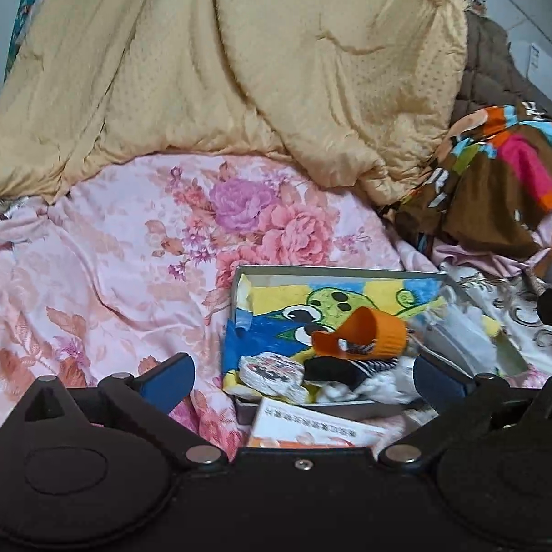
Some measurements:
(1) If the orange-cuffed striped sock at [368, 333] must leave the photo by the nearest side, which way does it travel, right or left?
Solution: right
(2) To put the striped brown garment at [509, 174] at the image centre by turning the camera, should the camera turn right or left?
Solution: right
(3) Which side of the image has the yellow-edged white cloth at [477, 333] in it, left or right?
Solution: right
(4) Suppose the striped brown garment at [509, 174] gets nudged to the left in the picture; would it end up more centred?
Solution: yes
